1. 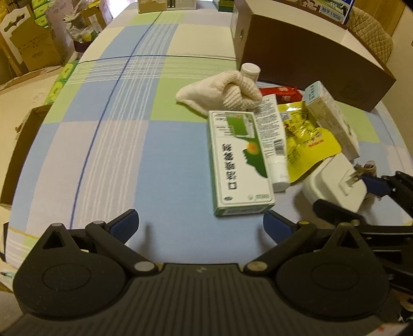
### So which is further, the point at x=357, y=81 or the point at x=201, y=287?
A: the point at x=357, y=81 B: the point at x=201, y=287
A: the point at x=357, y=81

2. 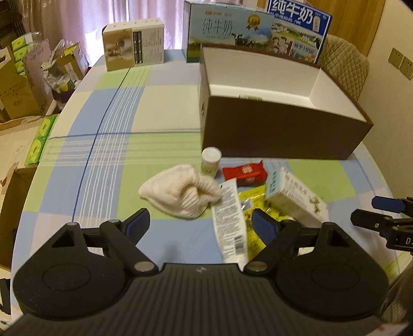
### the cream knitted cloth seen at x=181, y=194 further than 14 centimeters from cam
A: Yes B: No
A: Yes

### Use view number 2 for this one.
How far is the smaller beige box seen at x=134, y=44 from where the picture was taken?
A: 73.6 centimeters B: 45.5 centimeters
B: 45.5 centimeters

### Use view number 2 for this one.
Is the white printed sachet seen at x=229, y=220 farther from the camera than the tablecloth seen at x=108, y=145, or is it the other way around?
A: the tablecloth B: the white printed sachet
A: the tablecloth

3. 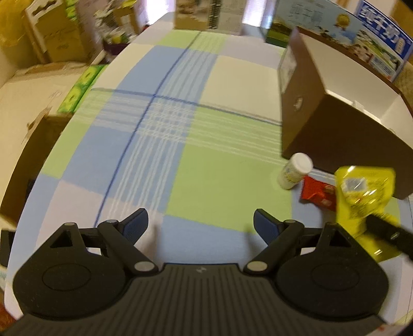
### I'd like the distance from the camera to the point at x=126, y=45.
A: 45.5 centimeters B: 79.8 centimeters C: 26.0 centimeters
B: 79.8 centimeters

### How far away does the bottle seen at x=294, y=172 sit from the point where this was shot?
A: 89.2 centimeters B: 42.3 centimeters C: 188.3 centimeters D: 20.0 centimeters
D: 20.0 centimeters

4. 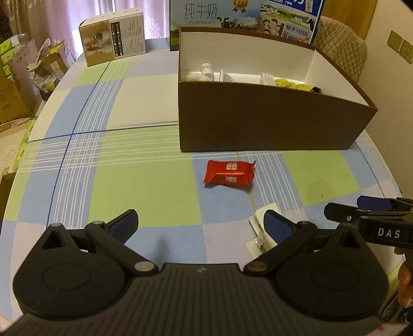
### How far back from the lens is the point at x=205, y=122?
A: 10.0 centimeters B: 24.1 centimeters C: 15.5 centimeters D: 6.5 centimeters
B: 24.1 centimeters

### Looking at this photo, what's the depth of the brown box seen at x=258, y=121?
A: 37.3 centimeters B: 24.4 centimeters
B: 24.4 centimeters

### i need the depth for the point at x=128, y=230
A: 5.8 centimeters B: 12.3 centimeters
B: 12.3 centimeters

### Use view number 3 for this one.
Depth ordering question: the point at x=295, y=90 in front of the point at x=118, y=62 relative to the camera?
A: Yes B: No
A: Yes

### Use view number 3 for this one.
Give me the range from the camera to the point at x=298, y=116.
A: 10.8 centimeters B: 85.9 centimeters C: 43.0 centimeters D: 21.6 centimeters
D: 21.6 centimeters

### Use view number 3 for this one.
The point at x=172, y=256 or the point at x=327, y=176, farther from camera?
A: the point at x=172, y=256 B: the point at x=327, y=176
B: the point at x=327, y=176

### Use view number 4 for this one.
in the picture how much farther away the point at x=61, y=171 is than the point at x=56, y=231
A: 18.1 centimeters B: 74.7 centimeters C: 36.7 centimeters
A: 18.1 centimeters

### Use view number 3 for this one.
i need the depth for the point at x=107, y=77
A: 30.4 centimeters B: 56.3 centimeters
A: 30.4 centimeters

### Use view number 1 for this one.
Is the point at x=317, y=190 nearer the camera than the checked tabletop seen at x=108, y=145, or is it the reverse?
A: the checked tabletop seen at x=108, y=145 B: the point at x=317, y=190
B: the point at x=317, y=190

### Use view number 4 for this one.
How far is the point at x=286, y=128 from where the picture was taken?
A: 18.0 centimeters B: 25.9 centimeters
B: 25.9 centimeters

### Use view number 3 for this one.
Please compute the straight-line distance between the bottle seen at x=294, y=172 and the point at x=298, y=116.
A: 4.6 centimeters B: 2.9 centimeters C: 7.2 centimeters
C: 7.2 centimeters

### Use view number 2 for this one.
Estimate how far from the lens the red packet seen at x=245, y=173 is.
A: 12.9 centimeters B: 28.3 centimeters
B: 28.3 centimeters

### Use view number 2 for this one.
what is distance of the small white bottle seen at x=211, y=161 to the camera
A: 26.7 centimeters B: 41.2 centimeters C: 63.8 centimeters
A: 26.7 centimeters

